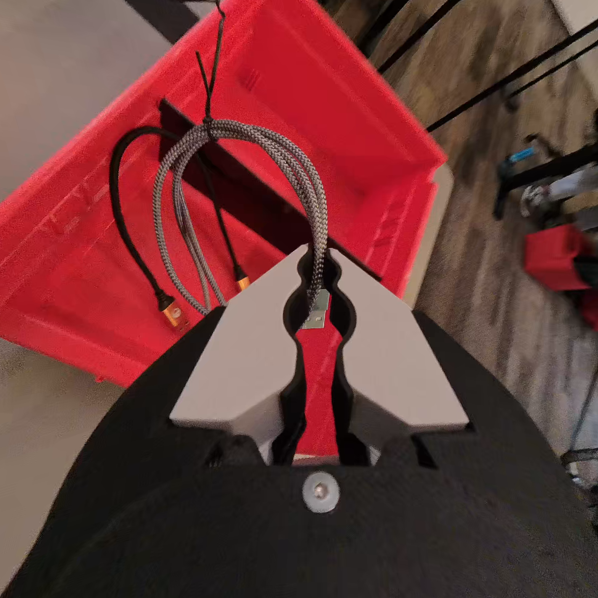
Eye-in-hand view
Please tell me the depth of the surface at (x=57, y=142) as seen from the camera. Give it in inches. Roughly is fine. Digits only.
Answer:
9
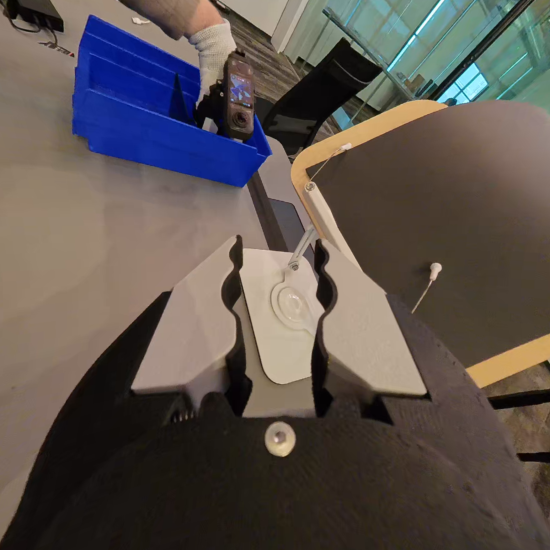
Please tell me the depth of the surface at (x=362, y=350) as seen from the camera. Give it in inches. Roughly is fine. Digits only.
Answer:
3
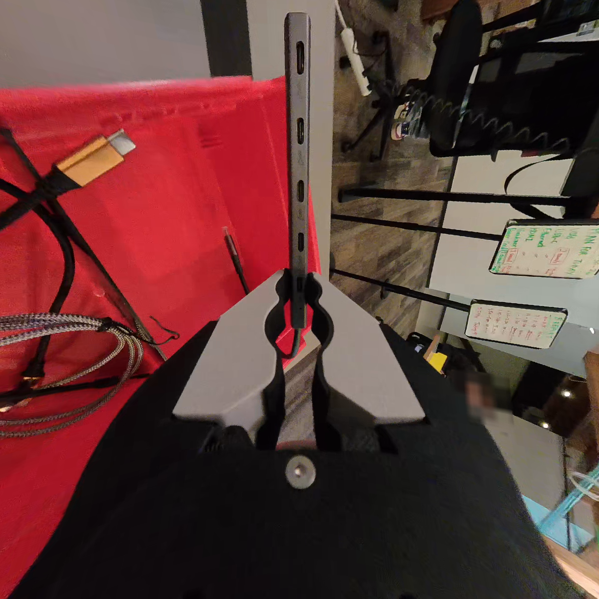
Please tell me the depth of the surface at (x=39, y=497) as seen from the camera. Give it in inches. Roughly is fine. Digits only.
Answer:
7
